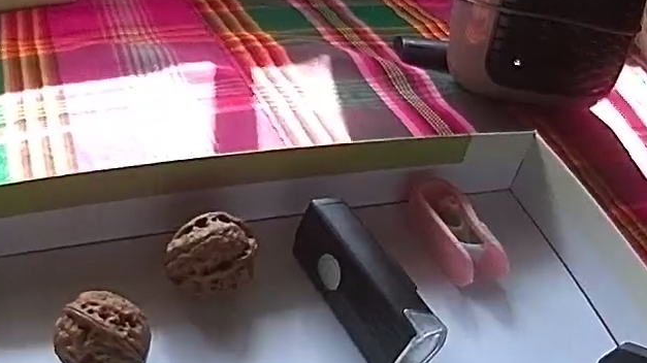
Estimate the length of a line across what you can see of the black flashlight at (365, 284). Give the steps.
Real size ≈ 2.8 cm
Edge pixels: (331, 310), (396, 263)
Size in the image = √((396 − 331)² + (310 − 263)²) = 80 px
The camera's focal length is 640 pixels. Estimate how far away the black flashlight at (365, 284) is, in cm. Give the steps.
Depth = focal length × real size / size in the image = 640 × 2.8 / 80 = 22.4 cm
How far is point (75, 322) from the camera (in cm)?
18.9
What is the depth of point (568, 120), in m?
0.346
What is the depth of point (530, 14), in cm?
29.3
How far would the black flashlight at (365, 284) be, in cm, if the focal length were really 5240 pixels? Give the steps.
Depth = focal length × real size / size in the image = 5240 × 2.8 / 80 = 183.4 cm
